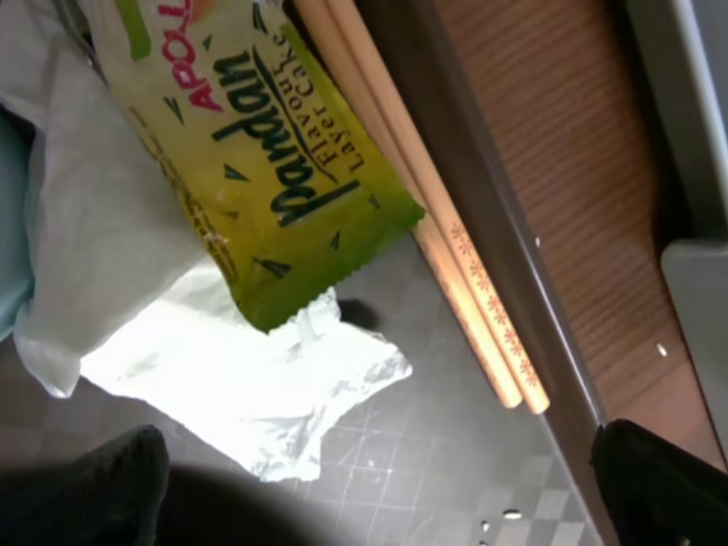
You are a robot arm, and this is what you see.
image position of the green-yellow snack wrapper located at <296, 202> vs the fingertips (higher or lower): higher
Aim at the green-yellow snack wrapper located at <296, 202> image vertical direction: up
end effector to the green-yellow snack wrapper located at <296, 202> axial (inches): 1.8
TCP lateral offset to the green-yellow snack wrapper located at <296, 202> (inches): 0.8 to the left
